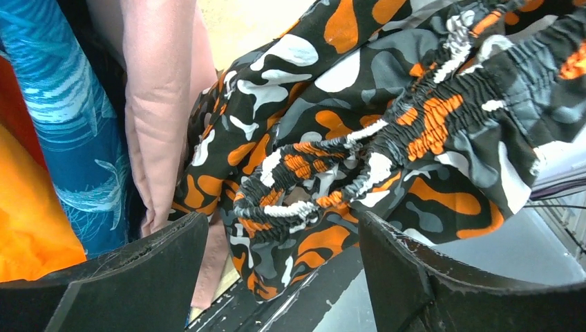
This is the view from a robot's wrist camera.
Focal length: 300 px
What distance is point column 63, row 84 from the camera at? About 120mm from the camera.
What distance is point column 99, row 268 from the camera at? About 78mm from the camera.
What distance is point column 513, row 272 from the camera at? About 591mm from the camera.
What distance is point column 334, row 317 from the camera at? About 396mm from the camera.
